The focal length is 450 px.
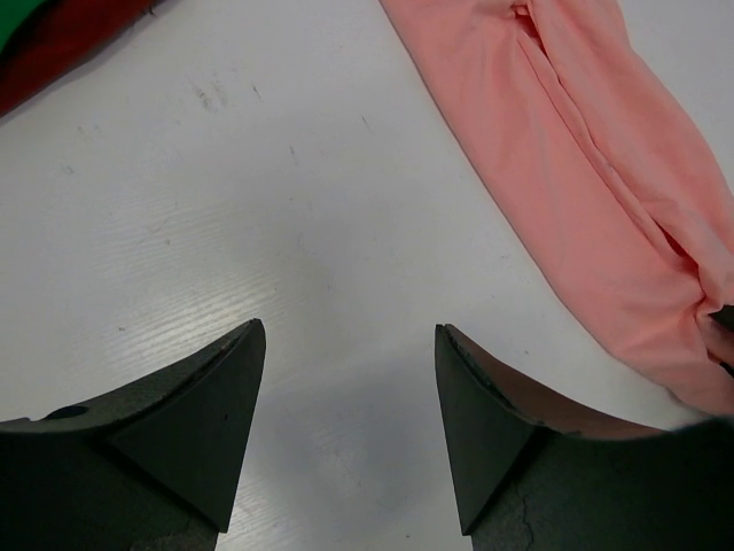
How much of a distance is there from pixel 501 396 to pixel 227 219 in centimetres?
27.2

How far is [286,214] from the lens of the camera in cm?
32.8

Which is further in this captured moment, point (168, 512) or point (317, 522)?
point (317, 522)

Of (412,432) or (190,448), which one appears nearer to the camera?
(190,448)

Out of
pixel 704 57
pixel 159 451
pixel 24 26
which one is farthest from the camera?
pixel 704 57

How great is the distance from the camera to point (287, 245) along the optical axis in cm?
32.5

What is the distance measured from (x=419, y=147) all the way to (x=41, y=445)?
1.125 ft

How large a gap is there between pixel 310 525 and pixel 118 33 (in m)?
0.373

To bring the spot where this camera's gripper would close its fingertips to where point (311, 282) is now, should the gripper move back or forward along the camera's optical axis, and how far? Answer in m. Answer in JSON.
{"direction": "forward", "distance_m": 0.175}

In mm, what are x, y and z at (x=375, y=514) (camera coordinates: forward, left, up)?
(307, -7, -163)

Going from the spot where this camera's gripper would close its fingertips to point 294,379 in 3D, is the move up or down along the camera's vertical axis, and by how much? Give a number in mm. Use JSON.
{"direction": "down", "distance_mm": 52}

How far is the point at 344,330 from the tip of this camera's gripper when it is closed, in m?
0.176

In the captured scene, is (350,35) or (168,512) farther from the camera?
(350,35)

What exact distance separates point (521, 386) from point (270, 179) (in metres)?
0.276

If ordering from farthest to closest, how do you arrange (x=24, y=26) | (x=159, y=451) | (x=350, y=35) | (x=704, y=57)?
(x=704, y=57) > (x=350, y=35) > (x=24, y=26) > (x=159, y=451)

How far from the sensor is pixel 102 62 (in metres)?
0.319

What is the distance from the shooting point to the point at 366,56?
1.189ft

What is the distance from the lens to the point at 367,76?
0.360 metres

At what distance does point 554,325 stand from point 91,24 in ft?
1.312

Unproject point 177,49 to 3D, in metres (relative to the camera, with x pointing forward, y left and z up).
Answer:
(0.331, 0.140, 0.170)

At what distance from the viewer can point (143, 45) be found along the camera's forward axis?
0.327 m

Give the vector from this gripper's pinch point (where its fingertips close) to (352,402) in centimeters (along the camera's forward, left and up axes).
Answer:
(16.7, 0.3, -7.0)

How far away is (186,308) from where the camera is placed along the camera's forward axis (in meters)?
0.304

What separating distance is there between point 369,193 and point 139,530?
0.965 ft

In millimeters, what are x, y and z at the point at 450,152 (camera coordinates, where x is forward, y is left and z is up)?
(364, -69, 103)

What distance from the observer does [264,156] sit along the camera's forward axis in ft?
1.089

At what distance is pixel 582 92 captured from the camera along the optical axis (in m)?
0.377
